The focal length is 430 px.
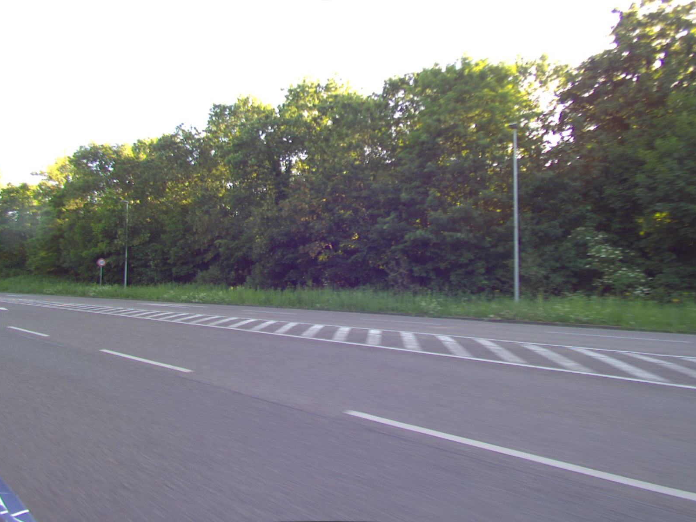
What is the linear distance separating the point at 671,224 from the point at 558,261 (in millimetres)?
4784

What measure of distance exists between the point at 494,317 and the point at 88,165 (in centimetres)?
4600

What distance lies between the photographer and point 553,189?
79.3 ft

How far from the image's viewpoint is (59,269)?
2138 inches

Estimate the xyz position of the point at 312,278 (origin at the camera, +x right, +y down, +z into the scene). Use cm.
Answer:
(-251, 121, 3039)

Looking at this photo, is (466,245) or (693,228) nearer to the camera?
(693,228)

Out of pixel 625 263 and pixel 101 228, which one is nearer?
pixel 625 263

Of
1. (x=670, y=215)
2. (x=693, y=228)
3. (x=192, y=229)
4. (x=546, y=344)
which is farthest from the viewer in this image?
(x=192, y=229)

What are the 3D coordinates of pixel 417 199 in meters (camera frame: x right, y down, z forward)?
(3.78, -3.24, 23.78)

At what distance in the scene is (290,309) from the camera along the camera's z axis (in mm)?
21806

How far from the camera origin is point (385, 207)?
2577cm

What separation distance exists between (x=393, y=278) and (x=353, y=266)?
2728 mm

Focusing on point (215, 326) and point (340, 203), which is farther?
point (340, 203)

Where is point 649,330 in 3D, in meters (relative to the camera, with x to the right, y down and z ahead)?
(9.23, 2.07, 13.75)

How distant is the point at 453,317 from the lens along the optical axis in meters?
17.4

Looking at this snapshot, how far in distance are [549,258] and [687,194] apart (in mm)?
5811

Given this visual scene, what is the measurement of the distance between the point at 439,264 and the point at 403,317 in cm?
569

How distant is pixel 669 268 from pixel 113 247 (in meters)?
41.0

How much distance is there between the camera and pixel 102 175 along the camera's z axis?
146 feet

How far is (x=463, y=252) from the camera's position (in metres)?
25.5

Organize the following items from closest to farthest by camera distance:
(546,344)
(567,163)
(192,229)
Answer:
(546,344)
(567,163)
(192,229)

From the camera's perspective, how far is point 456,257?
74.8 ft

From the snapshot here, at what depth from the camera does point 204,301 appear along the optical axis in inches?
1015
